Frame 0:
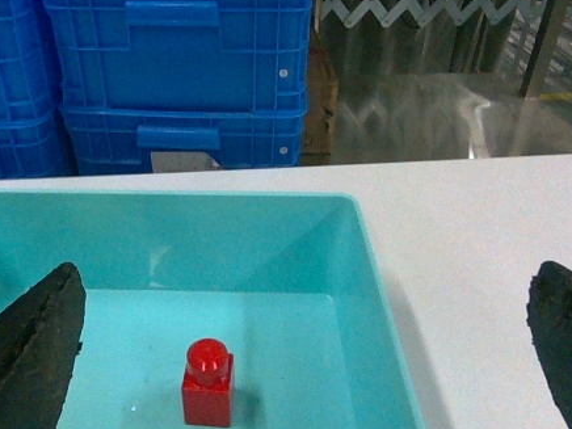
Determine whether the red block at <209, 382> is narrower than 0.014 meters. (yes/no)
no
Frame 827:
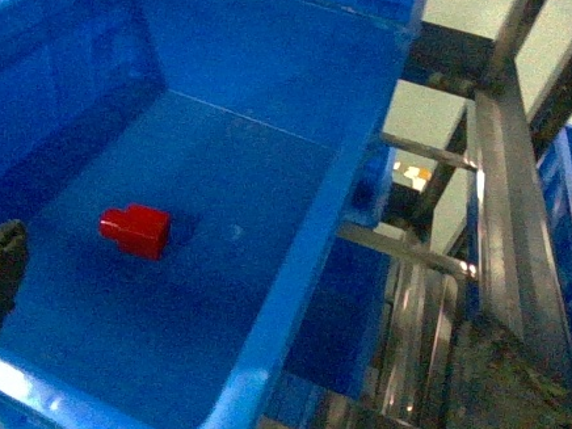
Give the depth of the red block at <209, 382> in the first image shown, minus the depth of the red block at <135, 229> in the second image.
-0.123 meters
